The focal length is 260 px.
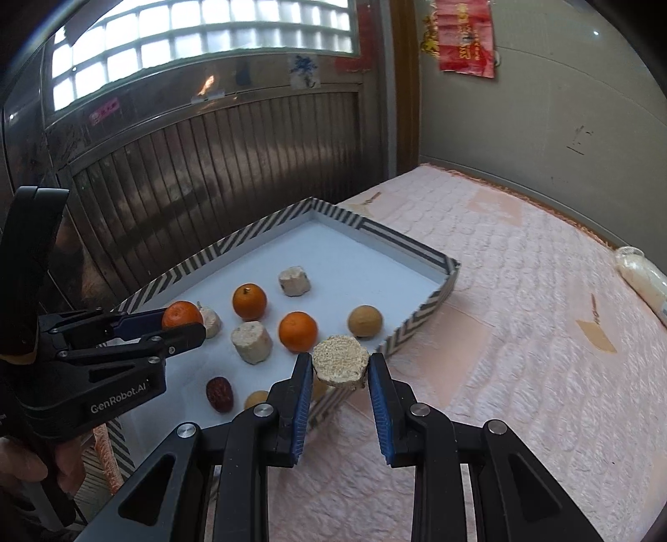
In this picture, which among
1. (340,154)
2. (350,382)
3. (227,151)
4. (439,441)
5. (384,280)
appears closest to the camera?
(439,441)

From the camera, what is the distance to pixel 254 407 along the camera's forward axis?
0.077 meters

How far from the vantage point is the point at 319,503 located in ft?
0.397

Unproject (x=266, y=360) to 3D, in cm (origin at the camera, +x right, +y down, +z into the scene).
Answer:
(-5.6, 5.3, 20.1)

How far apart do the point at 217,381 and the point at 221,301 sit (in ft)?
0.348

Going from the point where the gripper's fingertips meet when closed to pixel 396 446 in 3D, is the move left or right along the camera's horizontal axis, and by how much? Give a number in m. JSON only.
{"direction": "right", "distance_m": 0.017}

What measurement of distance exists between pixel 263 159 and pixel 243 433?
461 millimetres

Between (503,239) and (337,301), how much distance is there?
0.264 m

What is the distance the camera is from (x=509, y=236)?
315mm

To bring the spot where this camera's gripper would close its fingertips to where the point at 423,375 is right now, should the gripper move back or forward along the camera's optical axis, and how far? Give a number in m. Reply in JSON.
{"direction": "forward", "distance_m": 0.053}

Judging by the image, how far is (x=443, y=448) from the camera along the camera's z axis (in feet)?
0.189

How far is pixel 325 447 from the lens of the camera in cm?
14.9

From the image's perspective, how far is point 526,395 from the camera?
0.504 feet

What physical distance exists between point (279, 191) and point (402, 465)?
49.8 centimetres

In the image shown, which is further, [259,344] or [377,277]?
[377,277]

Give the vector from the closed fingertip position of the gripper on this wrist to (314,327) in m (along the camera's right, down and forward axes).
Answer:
(-0.017, -0.012, 0.070)

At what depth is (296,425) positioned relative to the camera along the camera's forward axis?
0.076 meters

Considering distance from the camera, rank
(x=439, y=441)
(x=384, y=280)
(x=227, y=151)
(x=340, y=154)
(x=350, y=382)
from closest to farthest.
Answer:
1. (x=439, y=441)
2. (x=350, y=382)
3. (x=384, y=280)
4. (x=227, y=151)
5. (x=340, y=154)

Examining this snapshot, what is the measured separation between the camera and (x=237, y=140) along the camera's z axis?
0.351 metres

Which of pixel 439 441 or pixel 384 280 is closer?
pixel 439 441

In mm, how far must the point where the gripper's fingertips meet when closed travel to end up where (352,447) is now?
67

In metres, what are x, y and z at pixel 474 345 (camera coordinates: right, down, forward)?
(0.120, 0.042, 0.195)

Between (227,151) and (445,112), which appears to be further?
(445,112)

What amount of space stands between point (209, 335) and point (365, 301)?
5.91 inches

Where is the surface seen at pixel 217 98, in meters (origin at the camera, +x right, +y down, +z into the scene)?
(-0.180, -0.302, 0.275)

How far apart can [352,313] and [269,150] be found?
0.373 m

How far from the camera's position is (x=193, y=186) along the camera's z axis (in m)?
0.338
